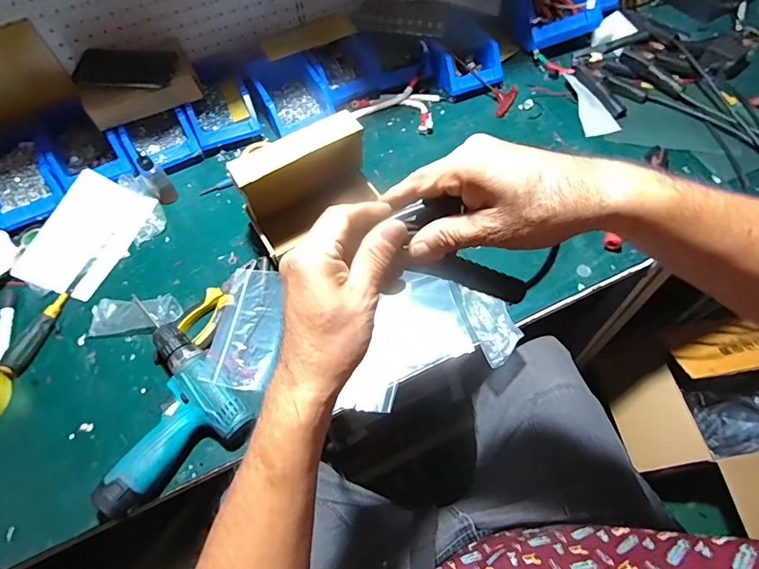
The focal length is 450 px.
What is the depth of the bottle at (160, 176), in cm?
76.3
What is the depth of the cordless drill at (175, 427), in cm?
59.5
